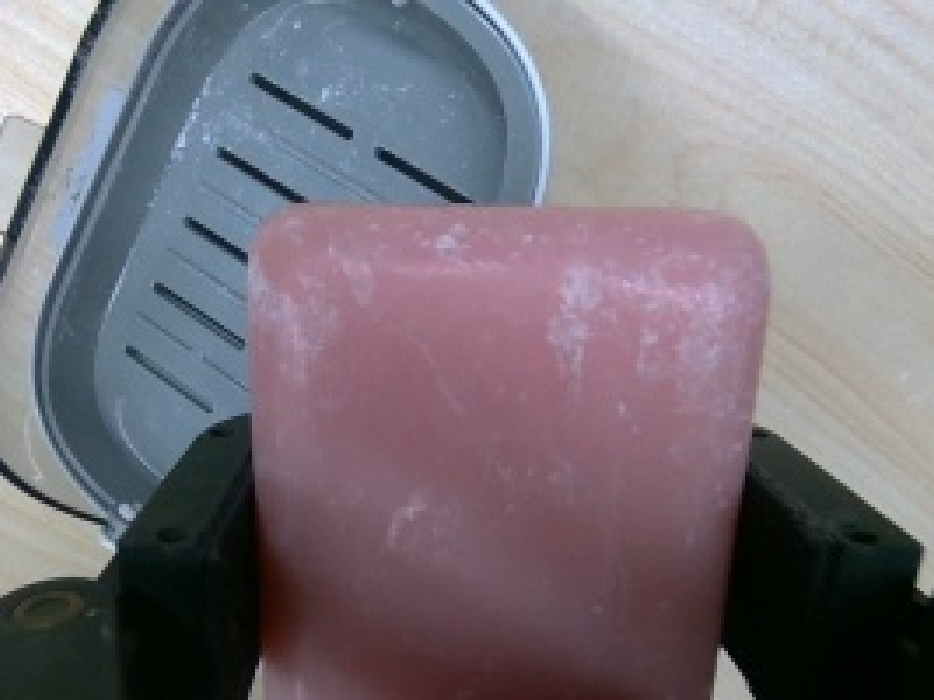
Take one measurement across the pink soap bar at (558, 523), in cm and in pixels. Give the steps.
Actual size ≈ 4.9 cm
Edges: (260, 523), (732, 523)
Size in the image = 732 − 260 = 472 px
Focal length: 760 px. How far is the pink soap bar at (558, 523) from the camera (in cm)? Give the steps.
Distance from the camera = focal length × actual size / size in the image = 760 × 4.9 / 472 = 7.9 cm
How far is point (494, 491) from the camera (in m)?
0.076
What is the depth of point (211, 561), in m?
0.071
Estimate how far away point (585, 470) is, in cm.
7.5
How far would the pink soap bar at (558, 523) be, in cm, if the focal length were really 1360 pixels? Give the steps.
Distance from the camera = focal length × actual size / size in the image = 1360 × 4.9 / 472 = 14.1 cm
